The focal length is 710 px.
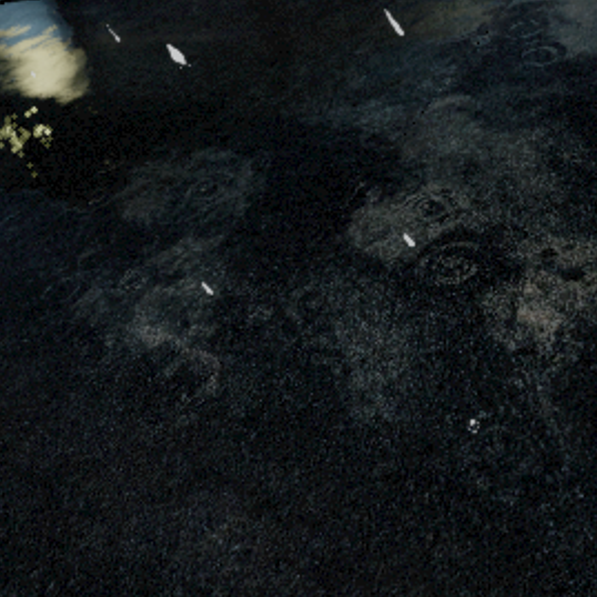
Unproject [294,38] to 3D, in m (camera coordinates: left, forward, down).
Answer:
(0.03, 5.59, -2.15)

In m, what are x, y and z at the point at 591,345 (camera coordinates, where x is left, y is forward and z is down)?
(-1.02, 2.65, 0.14)

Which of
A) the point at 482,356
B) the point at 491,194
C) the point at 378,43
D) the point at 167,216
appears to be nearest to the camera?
the point at 482,356

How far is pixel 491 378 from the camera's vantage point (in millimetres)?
2683

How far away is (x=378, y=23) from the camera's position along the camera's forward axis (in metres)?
5.28

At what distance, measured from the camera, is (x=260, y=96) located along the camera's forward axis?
4.98 m

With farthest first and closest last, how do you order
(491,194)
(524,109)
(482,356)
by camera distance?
(524,109)
(491,194)
(482,356)

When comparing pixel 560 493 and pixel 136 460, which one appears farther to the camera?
pixel 136 460

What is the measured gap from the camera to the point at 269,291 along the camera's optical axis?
134 inches

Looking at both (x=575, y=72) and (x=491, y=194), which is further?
(x=575, y=72)

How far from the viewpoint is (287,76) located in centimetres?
508

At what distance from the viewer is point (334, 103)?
4.55m

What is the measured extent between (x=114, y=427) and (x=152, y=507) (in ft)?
1.53

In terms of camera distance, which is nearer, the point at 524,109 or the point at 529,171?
the point at 529,171

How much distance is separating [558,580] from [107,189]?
3.50 m

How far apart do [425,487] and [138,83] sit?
4649 mm

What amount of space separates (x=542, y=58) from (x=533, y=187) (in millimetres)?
1255

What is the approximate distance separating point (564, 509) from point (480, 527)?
0.25 meters

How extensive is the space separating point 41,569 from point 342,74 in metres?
3.51

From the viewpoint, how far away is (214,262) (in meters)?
3.69

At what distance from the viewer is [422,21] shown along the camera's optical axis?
505 cm

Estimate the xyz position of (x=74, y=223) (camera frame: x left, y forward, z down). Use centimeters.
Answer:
(144, 447, -49)

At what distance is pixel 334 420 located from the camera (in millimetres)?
2765
